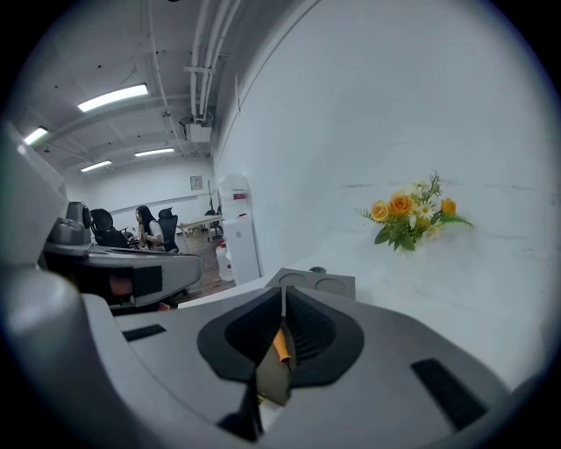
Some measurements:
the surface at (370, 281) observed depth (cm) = 37
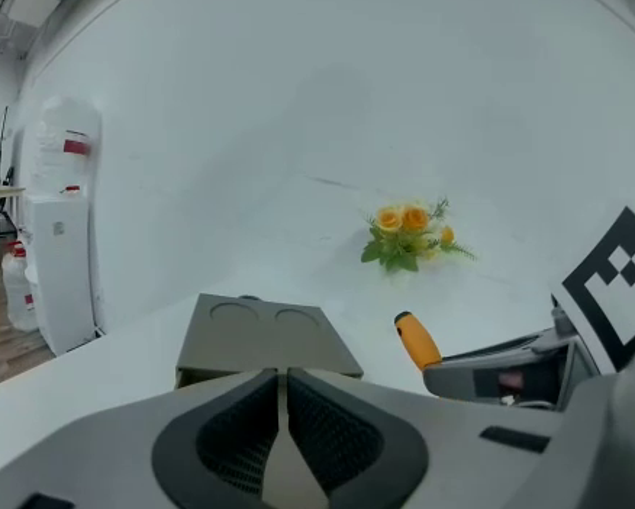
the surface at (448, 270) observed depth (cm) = 48
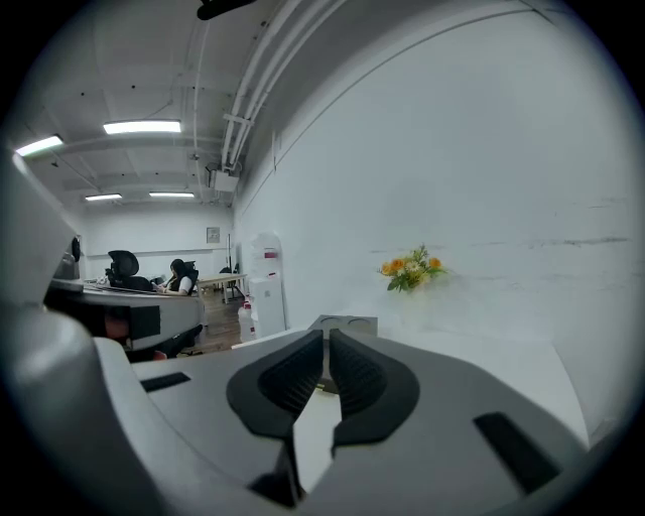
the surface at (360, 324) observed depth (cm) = 52
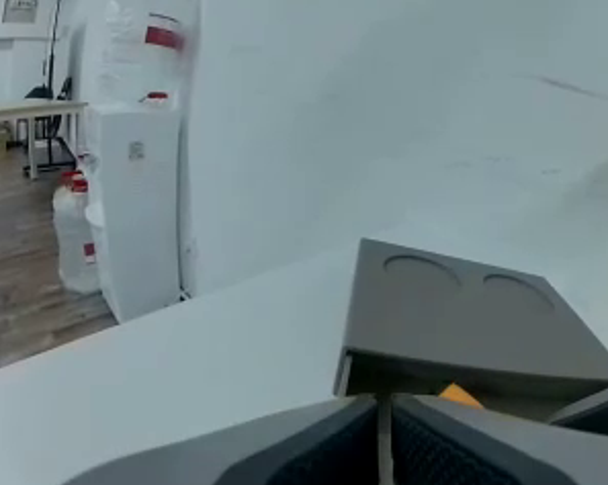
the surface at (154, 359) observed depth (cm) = 22
